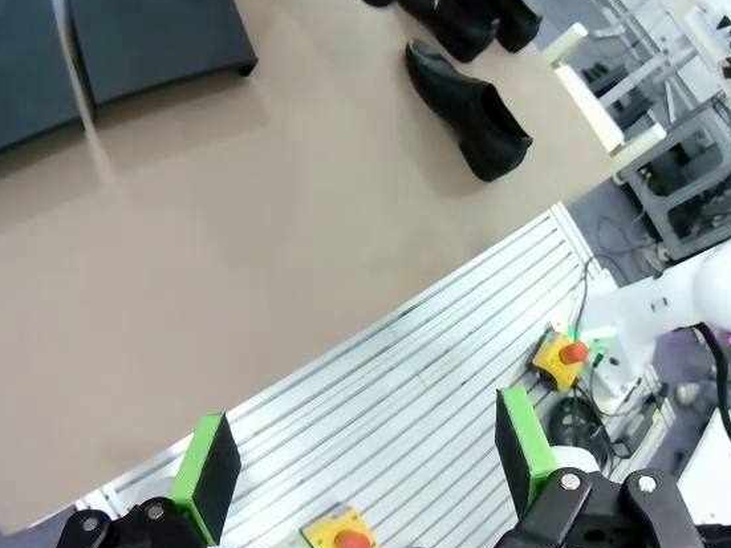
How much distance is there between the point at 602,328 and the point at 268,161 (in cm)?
67.2

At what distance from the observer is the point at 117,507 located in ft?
1.681

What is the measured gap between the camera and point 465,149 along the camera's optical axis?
2.385ft

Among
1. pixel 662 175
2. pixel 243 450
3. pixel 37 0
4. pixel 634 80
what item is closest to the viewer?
pixel 37 0

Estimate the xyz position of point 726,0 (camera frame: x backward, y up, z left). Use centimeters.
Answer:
(-229.8, 192.5, -255.7)

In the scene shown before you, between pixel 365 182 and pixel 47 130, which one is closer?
pixel 47 130

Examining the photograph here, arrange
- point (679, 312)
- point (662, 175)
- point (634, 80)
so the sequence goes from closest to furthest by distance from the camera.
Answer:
point (679, 312), point (634, 80), point (662, 175)

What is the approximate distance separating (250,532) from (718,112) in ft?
8.223

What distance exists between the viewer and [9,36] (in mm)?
401

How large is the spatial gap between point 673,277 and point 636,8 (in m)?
3.495

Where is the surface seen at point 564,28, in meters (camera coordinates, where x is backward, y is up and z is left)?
(-2.803, 1.669, -1.360)

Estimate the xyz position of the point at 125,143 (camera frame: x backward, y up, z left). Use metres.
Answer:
(-0.525, 0.159, 0.293)

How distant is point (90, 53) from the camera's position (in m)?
0.456

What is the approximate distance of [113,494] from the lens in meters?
0.508

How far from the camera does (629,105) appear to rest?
2325 mm

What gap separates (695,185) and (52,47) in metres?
2.589

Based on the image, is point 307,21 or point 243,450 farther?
point 307,21

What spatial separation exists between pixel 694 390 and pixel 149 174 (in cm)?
270.7

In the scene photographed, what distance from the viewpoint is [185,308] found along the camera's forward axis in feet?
1.647

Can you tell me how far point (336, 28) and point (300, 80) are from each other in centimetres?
14.2

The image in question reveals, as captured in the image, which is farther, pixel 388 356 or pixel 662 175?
pixel 662 175

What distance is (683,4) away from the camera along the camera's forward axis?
1.792 meters

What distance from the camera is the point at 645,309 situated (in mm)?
763
